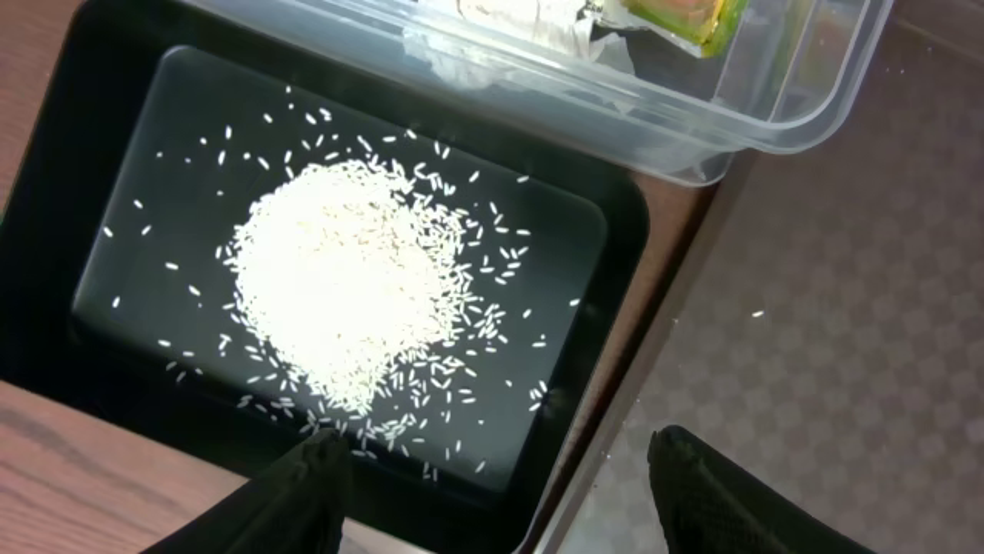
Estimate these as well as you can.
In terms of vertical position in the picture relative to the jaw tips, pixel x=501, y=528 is further down.
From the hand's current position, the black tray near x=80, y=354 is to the left.
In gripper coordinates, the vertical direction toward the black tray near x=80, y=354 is down.
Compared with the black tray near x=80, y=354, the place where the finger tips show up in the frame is lower.
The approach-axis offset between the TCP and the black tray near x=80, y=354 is 145 millimetres.
